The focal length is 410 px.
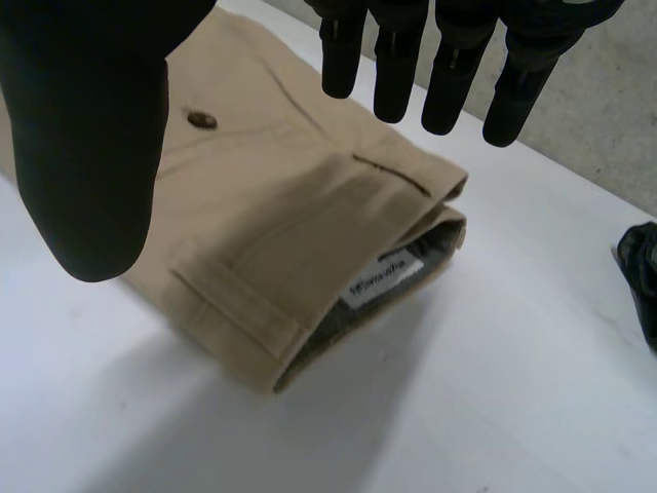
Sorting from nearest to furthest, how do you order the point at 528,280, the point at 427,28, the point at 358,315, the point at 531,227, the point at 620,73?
the point at 358,315
the point at 528,280
the point at 531,227
the point at 620,73
the point at 427,28

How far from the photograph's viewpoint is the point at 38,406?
0.124m

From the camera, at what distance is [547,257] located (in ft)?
1.082

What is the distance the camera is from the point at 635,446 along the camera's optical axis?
201 mm

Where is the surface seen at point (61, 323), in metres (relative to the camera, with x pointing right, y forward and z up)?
(-0.096, 0.146, -0.029)

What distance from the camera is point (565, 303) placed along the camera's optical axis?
0.928ft

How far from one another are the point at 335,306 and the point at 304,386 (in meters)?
0.047

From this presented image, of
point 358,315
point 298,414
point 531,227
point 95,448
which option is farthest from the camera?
point 531,227

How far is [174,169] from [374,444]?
177 mm

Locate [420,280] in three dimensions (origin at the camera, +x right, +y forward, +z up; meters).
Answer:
(0.056, 0.236, -0.022)

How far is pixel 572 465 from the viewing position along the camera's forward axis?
178 millimetres

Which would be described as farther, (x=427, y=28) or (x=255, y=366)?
(x=427, y=28)

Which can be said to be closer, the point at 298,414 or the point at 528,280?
the point at 298,414

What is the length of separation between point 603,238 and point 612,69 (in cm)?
27.6

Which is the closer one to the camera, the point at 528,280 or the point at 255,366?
the point at 255,366

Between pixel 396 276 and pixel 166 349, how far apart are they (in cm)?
12.8

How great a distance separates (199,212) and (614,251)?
0.396 metres

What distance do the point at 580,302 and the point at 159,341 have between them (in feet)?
0.934

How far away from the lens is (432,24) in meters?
0.624

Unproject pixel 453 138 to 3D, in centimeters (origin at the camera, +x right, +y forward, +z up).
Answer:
(15.7, 49.3, 12.8)

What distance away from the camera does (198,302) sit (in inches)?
6.64

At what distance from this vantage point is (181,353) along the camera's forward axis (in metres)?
0.154

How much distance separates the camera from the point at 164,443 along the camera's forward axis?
0.421 ft
